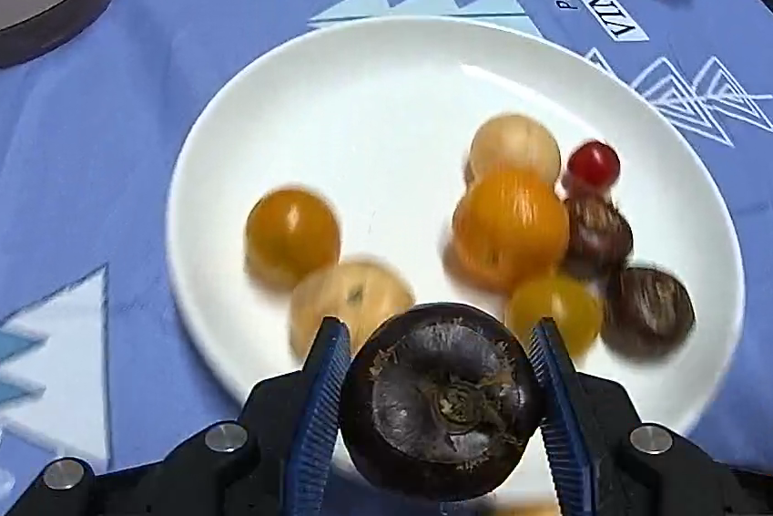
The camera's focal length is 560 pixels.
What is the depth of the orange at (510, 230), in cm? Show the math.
True size ≈ 4.5 cm
Edges: (452, 230), (567, 230)
Apparent size = 567 - 452 = 115 px
Depth = focal length * true size / apparent size = 560 * 4.5 / 115 = 21.9 cm
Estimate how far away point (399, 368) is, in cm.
10.4
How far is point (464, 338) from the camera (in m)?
0.106
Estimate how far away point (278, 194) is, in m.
0.206
